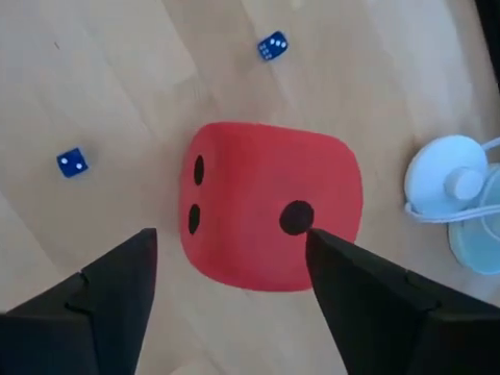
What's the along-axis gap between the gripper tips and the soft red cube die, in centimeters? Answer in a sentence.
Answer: Along the gripper's pointing direction, the soft red cube die lies ahead of the fingertips by 4.8 centimetres.
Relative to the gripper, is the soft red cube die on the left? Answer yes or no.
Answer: no
